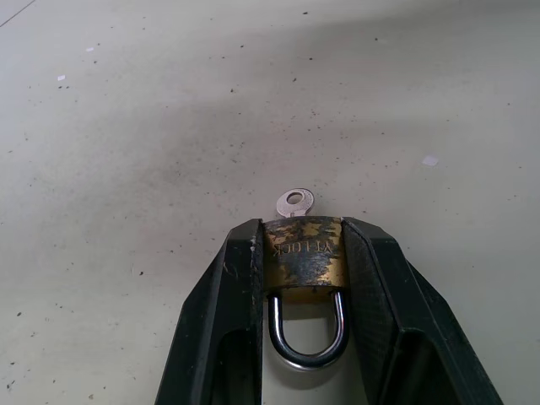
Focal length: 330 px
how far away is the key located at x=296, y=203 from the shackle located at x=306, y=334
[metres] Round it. About 0.04 metres.
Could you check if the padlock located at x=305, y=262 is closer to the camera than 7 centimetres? No.
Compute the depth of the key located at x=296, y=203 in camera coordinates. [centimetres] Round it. About 11 centimetres.
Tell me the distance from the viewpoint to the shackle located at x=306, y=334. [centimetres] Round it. About 9 centimetres.
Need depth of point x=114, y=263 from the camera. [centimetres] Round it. About 11 centimetres.
